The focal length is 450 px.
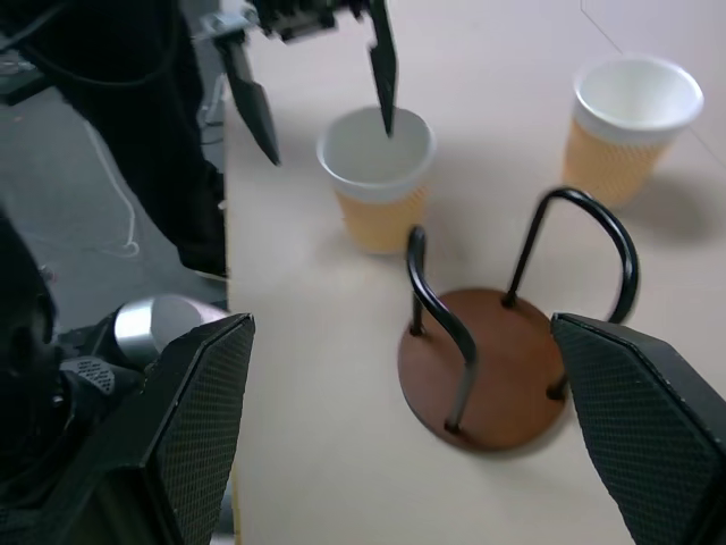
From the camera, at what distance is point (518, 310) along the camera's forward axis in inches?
11.65

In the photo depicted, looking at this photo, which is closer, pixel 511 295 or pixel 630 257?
pixel 630 257

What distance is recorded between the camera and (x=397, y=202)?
28.4cm

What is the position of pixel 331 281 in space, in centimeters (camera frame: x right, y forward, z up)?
(-1.9, 33.3, -0.6)

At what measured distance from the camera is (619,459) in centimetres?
7.7

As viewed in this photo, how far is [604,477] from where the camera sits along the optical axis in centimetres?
8.2

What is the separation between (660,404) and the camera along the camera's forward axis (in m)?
0.067

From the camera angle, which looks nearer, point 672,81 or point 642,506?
point 642,506

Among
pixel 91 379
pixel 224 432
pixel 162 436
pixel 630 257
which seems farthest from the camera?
pixel 91 379

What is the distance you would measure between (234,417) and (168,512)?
0.090 feet

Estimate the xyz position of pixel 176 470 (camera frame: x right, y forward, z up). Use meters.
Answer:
(-0.026, 0.063, -0.028)

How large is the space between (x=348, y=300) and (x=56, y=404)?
208mm

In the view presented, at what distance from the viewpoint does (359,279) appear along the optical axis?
331 mm

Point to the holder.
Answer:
(488, 362)

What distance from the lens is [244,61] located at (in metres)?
0.266

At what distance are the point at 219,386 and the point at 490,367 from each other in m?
0.229

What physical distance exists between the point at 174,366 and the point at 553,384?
0.795ft

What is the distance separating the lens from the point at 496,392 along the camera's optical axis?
0.270 meters
